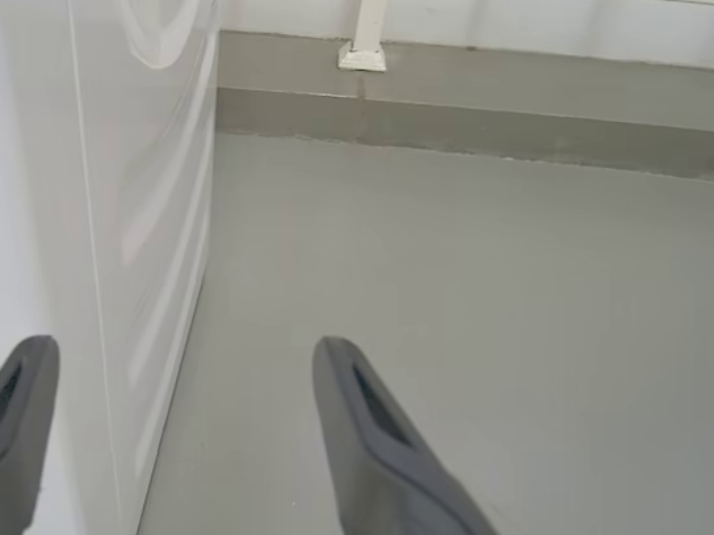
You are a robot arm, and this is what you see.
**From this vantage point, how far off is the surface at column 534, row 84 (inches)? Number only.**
45.0

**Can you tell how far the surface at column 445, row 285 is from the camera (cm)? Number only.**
81.6

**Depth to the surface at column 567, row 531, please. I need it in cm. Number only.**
57.2

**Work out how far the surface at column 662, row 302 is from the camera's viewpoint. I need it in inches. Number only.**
33.7

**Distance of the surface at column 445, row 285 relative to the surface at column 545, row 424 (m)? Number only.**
0.210

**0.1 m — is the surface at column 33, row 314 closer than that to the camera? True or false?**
false

